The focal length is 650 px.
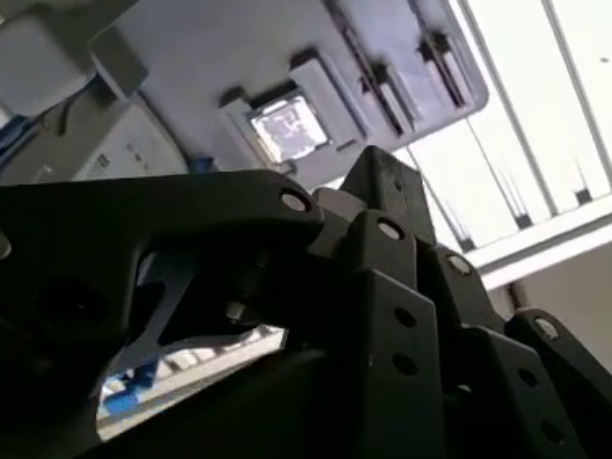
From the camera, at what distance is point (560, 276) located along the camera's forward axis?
45.1 centimetres

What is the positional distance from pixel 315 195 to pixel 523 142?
278 mm

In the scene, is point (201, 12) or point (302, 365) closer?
point (302, 365)

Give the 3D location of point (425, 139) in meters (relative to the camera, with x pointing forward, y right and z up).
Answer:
(0.376, 0.071, 0.053)

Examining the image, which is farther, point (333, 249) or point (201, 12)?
point (201, 12)

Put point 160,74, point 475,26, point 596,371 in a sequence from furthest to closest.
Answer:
point 160,74, point 475,26, point 596,371

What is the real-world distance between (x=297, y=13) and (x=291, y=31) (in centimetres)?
1.0

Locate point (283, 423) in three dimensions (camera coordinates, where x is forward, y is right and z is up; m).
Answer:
(0.075, -0.003, -0.022)

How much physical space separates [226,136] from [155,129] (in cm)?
3.9

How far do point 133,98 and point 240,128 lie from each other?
2.34 inches

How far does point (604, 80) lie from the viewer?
348 mm

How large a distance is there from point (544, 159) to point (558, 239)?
62 millimetres

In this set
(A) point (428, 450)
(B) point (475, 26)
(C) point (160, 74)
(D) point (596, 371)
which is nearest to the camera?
(A) point (428, 450)

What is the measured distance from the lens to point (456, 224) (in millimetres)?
408

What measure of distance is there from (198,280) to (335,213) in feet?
0.114

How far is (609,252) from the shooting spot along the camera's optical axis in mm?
437

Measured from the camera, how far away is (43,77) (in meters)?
0.218

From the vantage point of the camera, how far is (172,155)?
36.7 cm

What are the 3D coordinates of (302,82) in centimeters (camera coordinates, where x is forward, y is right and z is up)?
(34.7, -0.1, 7.9)

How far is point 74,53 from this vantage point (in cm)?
21.7

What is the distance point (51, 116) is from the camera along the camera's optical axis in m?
0.292

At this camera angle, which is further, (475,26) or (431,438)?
(475,26)

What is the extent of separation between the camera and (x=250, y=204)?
4.16 inches
